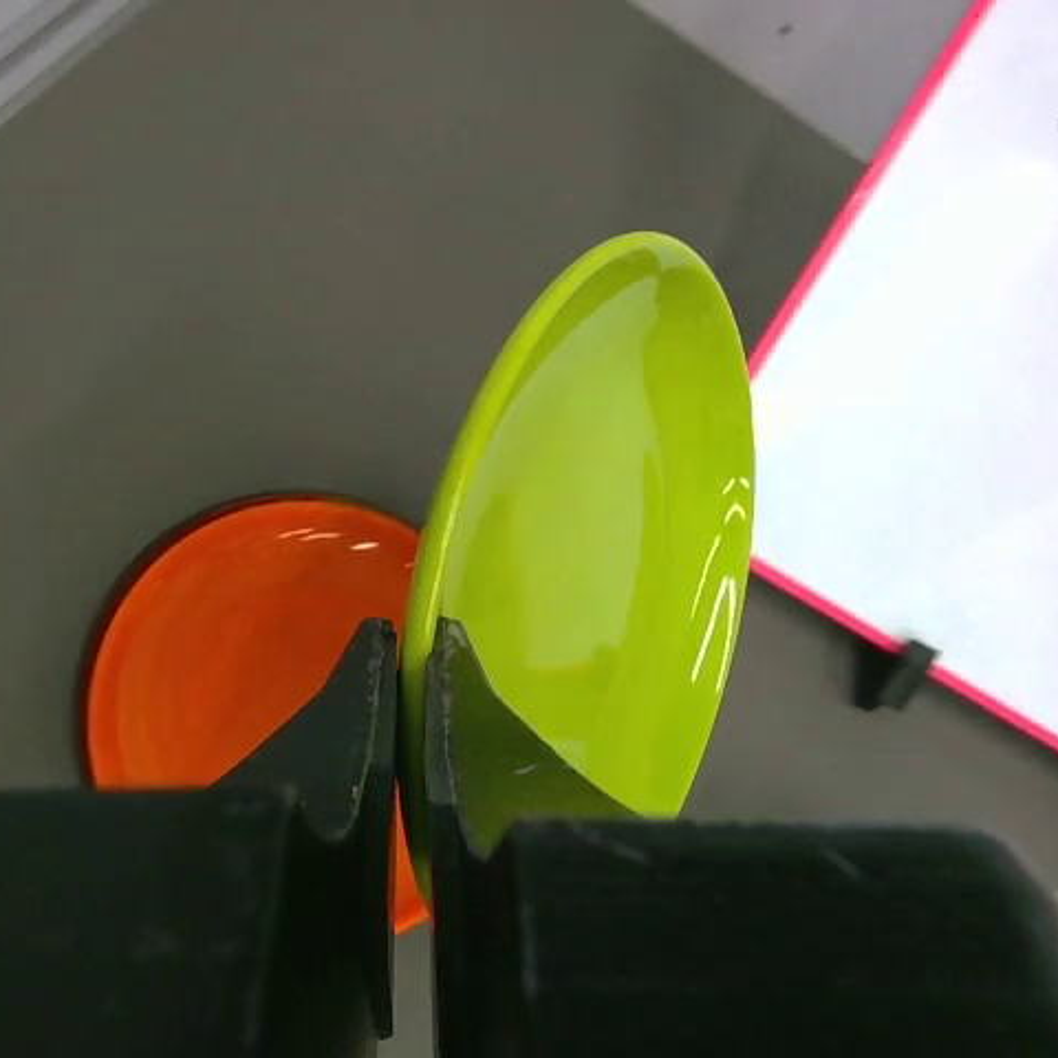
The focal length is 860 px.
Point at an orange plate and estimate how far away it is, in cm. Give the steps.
Position in the image: (228, 633)
Edge pixels: (86, 747), (371, 511)
Size in the image = √((371 − 86)² + (747 − 511)²) = 370 px
True size ≈ 12.8 cm
Distance from the camera = focal length × true size / size in the image = 860 × 12.8 / 370 = 29.8 cm
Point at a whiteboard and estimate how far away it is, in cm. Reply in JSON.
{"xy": [929, 364], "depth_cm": 35.1}
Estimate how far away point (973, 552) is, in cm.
36.6
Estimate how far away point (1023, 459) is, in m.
0.36
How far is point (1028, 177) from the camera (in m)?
0.34
